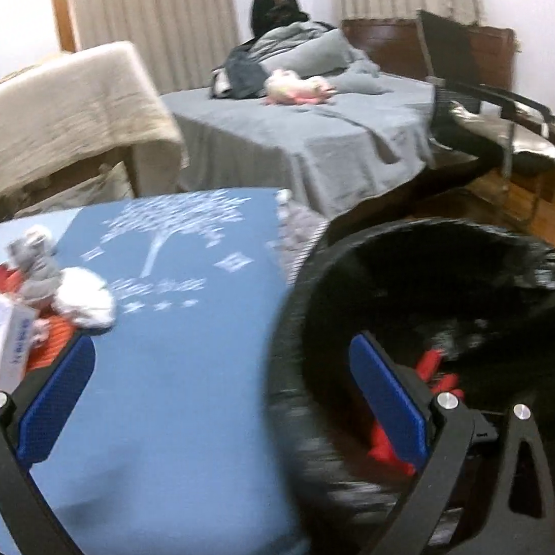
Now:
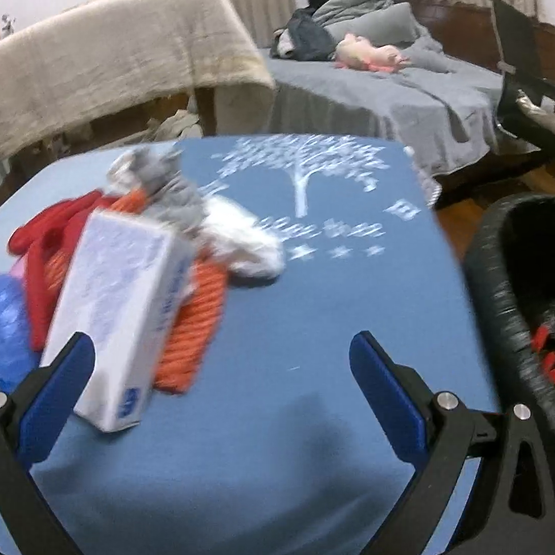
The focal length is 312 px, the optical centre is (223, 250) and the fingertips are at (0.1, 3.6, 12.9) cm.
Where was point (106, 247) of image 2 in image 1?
out of view
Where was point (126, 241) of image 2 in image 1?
out of view
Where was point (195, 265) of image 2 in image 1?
[47, 321]
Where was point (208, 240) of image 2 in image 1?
[58, 303]
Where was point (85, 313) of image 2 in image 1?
out of view
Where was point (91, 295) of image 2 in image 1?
out of view
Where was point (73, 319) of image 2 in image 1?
out of view
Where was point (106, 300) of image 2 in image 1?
out of view
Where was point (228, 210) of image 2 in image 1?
[81, 278]
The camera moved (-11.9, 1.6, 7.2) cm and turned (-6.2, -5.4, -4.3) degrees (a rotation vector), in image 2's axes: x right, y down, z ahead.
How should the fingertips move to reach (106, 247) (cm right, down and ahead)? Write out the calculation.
Match in image 1: out of view, so can't triangulate
Estimated depth ≈ 14.7 cm
Right of the camera ≈ -5.8 cm
Down from the camera ≈ -0.1 cm
From the fingertips = (right, down, depth) - fingertips = (-5.8, -0.1, 14.7) - (0.1, 3.6, 12.9) = (-5.9, -3.7, 1.8) cm
Would closing now pinch that exact spot? no
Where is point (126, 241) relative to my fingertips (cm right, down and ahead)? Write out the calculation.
Match in image 1: out of view, so can't triangulate
Estimated depth ≈ 14.4 cm
Right of the camera = (x - centre x) × depth / focal length = (126 - 223) × 14.4 / 312 = -4.5 cm
Down from the camera = (y - centre y) × depth / focal length = (241 - 250) × 14.4 / 312 = -0.4 cm
From the fingertips = (right, down, depth) - fingertips = (-4.5, -0.4, 14.4) - (0.1, 3.6, 12.9) = (-4.6, -4.0, 1.5) cm
Would closing now pinch that exact spot? no
